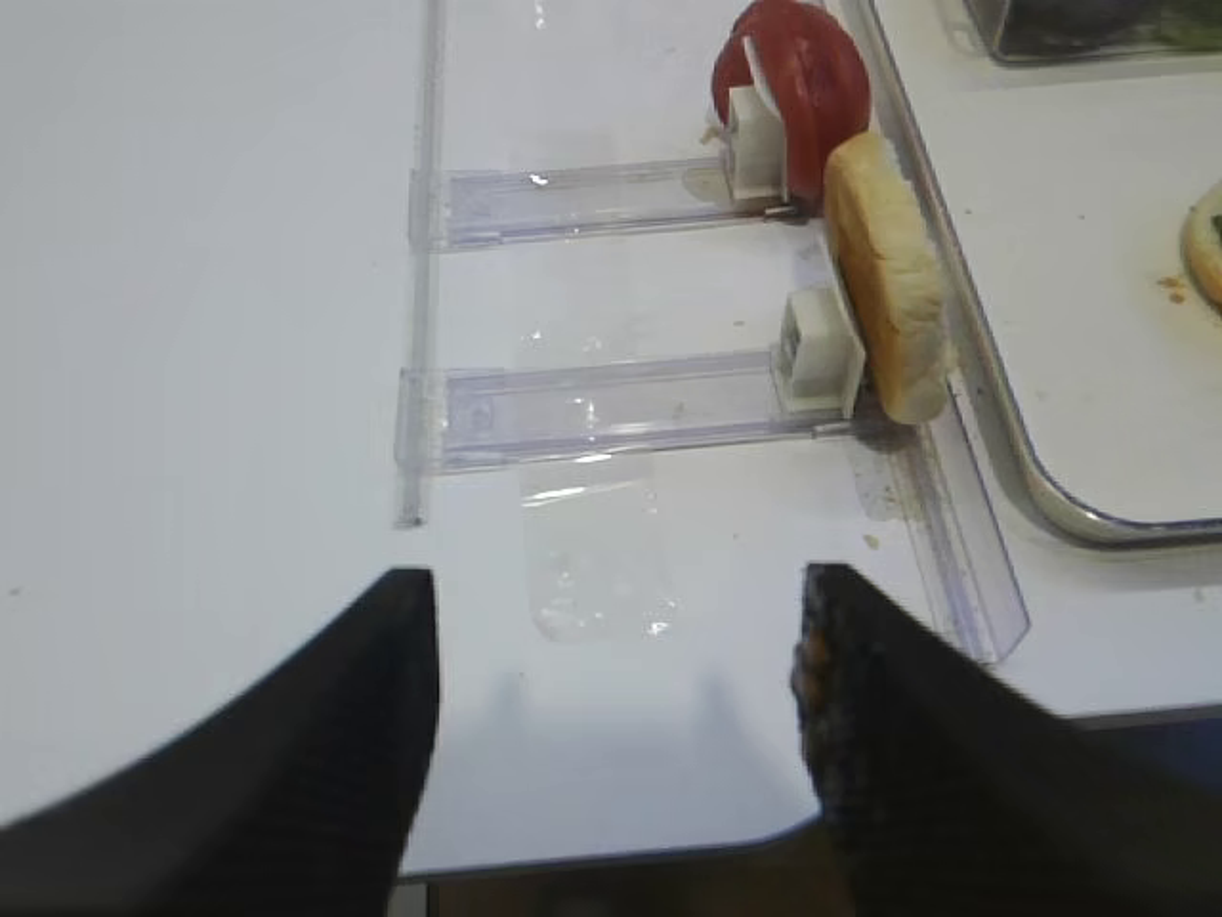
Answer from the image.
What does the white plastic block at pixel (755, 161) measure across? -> 2.0 cm
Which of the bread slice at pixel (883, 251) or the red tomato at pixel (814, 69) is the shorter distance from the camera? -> the bread slice
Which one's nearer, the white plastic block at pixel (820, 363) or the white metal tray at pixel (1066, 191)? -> the white plastic block
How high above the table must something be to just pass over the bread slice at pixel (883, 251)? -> 8.7 cm
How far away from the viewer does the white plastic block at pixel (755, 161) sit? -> 35.7 cm
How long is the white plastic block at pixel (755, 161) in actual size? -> 4.3 cm
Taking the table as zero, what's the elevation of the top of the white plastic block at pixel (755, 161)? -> 4.5 cm
